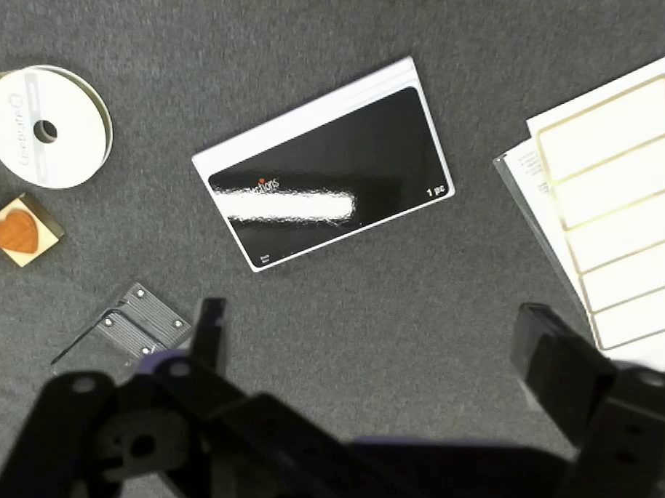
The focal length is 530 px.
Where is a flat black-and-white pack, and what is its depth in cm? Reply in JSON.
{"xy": [326, 166], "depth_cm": 46.7}
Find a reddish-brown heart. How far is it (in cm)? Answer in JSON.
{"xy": [14, 232], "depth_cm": 48.6}
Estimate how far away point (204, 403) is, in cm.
10.3
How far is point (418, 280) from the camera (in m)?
0.530
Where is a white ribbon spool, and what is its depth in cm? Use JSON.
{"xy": [70, 150], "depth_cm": 44.9}
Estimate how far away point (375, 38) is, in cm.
42.2
